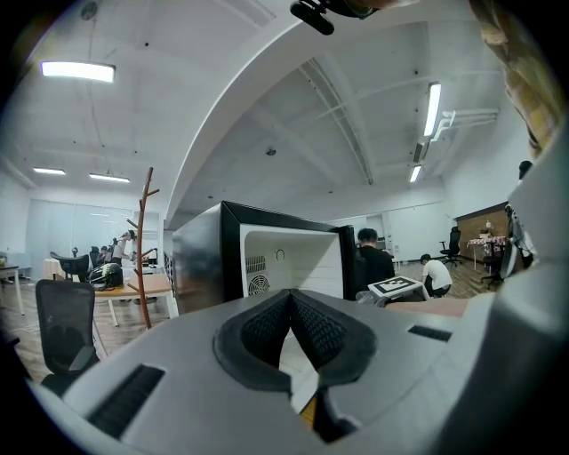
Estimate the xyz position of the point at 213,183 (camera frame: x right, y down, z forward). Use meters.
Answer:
(-2.246, -1.322, 3.784)

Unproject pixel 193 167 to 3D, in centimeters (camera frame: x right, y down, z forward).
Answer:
(-109.1, -68.9, 132.5)

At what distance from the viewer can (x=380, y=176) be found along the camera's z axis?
4.157 metres

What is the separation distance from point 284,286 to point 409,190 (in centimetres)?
597.5

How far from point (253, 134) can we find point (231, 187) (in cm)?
222.6

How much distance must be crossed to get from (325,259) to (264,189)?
4.540 m

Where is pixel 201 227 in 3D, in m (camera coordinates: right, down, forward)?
(-0.107, 0.003, 0.154)

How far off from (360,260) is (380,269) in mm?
218

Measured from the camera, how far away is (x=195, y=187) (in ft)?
12.396

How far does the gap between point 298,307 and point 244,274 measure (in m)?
0.070

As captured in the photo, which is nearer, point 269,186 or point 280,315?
point 280,315

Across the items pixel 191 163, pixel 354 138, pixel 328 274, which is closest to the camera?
pixel 328 274

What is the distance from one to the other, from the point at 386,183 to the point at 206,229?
6017 millimetres

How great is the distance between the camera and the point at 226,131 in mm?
913

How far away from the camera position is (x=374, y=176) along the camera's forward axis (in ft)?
13.555

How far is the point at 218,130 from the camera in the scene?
0.889 meters

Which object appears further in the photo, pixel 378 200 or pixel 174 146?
pixel 378 200

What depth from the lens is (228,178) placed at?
373.1 cm

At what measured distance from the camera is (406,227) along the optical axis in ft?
13.239

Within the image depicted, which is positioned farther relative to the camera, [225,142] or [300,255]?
[225,142]

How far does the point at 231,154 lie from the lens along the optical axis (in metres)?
2.808

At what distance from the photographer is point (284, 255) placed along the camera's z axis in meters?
0.497

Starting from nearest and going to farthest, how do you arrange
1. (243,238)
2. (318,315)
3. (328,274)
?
(318,315) → (243,238) → (328,274)
